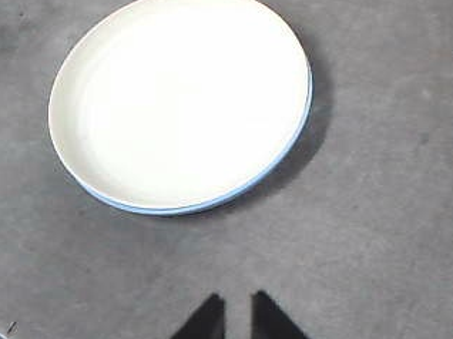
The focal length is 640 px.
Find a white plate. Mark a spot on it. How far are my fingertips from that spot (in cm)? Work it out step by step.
Where the fingertips would meet: at (240, 314), depth: about 12.3 cm
White plate: at (181, 98), depth: about 51.1 cm
Ahead = object depth - fingertip depth = 51.1 - 12.3 = 38.8 cm
Right of the fingertips: about -4.4 cm
Down from the fingertips: about -7.9 cm
Distance = sqrt(ahead^2 + right^2 + down^2) = sqrt(38.8^2 + (-4.4)^2 + (-7.9)^2) = 39.8 cm
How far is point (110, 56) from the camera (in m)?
0.55
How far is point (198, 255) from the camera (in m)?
0.44
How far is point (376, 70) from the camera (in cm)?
49.3
